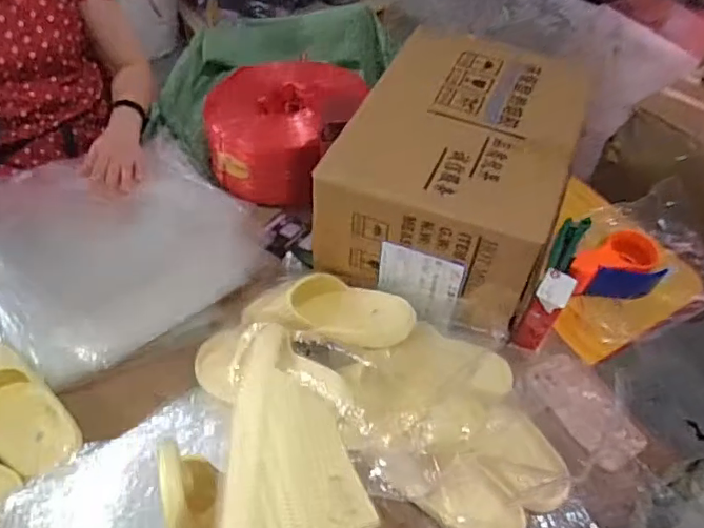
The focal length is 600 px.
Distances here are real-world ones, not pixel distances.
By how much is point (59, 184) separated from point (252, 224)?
1.078ft

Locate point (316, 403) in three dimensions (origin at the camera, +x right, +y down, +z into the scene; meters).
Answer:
(-0.019, 0.075, 0.319)

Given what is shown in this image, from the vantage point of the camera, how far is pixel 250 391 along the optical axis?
0.296 m

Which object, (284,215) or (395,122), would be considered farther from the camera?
(284,215)

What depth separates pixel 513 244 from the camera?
657 mm

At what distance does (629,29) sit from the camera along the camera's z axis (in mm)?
2268

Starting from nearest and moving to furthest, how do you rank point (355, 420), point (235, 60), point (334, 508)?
1. point (334, 508)
2. point (355, 420)
3. point (235, 60)

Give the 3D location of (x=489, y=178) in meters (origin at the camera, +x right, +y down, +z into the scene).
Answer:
(0.163, -0.101, 0.712)

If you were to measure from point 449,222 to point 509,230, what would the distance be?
6.7cm

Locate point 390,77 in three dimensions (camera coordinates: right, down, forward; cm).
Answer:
(5.2, -25.0, 80.8)

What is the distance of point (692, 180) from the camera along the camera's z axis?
1.489 m

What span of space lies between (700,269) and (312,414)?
0.883 meters

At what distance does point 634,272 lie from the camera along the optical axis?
2.901 feet

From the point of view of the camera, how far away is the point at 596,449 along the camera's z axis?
2.320 feet

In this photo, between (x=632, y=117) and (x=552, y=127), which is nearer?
(x=552, y=127)

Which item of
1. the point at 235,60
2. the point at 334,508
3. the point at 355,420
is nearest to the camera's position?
the point at 334,508

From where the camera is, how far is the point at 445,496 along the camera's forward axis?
0.641 m

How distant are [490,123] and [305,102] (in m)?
0.334

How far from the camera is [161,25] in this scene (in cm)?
213.3

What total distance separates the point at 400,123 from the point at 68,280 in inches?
19.43

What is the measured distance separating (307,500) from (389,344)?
45.7 cm

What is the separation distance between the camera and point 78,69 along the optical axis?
3.582 feet

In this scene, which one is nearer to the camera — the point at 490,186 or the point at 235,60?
the point at 490,186
